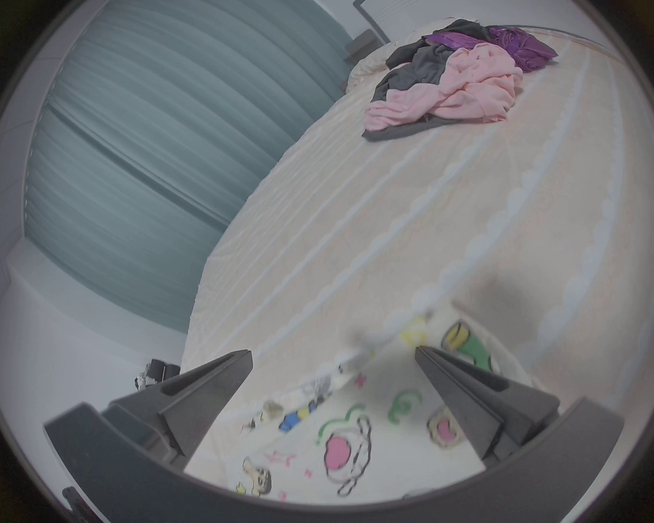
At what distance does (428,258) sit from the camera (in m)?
0.142

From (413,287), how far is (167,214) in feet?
5.420

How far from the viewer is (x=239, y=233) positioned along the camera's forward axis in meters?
0.714

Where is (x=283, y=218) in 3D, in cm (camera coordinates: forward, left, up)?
(42.2, 10.3, 10.4)

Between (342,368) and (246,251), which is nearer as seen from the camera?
(342,368)

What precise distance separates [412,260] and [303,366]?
156 mm

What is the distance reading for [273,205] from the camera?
54.5 cm

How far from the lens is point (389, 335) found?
13.5 centimetres

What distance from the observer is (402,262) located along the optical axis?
0.158 meters

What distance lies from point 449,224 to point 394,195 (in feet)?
0.269

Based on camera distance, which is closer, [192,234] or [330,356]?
[330,356]

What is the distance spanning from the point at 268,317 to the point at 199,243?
1444mm

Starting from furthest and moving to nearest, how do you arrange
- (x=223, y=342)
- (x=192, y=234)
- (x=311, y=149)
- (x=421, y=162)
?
(x=192, y=234) > (x=311, y=149) > (x=223, y=342) > (x=421, y=162)

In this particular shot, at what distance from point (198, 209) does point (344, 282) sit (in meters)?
1.457

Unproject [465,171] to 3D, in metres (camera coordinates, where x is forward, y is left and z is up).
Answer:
(0.145, -0.143, 0.092)

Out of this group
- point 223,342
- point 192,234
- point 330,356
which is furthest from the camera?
point 192,234

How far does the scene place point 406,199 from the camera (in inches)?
7.31

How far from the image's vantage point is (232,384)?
2.69 inches

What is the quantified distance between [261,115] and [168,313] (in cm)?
211.6

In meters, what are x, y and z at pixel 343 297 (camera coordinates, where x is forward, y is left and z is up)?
(0.186, -0.017, -0.038)

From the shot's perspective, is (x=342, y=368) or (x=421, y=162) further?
(x=421, y=162)

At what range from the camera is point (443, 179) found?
0.531ft

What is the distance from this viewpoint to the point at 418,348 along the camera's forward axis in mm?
88
